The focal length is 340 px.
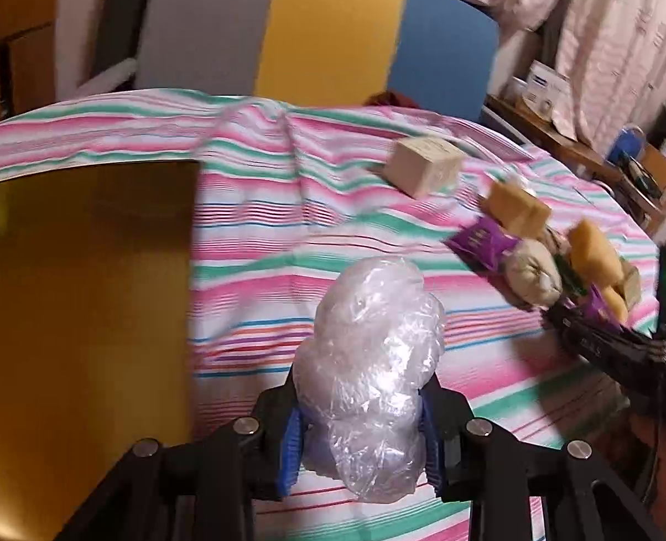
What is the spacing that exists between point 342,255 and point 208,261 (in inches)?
3.98

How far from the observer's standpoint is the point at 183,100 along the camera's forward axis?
0.431 metres

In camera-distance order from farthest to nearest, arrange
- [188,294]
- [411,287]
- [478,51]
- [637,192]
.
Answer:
[637,192] > [478,51] > [188,294] > [411,287]

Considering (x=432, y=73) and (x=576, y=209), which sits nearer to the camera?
(x=576, y=209)

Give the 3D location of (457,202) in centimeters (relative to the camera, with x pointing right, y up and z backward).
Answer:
(14.3, 7.9, -36.9)

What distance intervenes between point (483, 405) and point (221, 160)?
0.325m

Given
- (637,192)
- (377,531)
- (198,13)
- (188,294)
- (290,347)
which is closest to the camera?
(377,531)

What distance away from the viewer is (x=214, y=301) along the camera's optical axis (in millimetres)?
214

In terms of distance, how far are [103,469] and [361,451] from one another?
14.7 centimetres

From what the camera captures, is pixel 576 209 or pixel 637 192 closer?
pixel 576 209

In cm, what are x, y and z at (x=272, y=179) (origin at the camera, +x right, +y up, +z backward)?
(-6.2, 9.2, -33.5)

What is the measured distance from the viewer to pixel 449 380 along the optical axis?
0.678 ft

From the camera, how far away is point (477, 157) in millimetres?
574

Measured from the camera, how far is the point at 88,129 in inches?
14.15

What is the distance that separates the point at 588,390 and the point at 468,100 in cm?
105.0

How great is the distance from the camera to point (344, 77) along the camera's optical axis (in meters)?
0.882

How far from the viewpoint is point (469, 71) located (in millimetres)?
927

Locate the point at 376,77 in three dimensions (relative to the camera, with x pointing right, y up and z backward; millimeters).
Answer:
(120, 580, -895)

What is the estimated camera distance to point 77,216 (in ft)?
0.792

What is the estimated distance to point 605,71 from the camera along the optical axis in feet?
3.216

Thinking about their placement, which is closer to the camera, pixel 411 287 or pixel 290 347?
pixel 411 287

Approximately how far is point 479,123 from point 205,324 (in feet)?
3.859

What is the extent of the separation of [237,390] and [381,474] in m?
0.113
